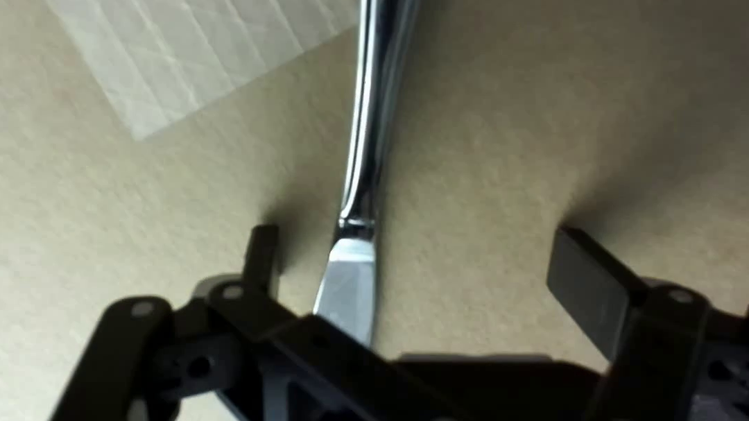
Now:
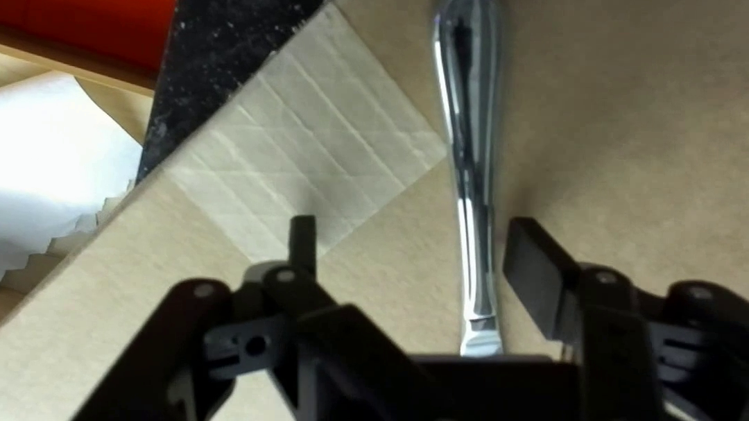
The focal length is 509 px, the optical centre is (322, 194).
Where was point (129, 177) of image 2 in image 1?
hidden
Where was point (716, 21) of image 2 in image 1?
out of view
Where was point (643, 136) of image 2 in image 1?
[583, 56]
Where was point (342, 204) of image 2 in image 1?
[227, 55]
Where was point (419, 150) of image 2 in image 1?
[328, 8]
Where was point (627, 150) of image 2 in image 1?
[562, 67]
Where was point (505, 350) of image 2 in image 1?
[380, 274]
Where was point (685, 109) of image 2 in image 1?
[638, 34]
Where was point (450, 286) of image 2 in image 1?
[333, 185]
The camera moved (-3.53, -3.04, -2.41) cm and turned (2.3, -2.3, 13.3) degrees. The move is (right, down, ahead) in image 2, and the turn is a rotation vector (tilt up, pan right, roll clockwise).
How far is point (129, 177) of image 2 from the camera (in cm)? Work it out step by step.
Same point in image 1: hidden, so can't triangulate
Estimated depth ≈ 40.1 cm
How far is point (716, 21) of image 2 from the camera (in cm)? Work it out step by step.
Same point in image 1: out of view, so can't triangulate
Estimated depth ≈ 15.5 cm
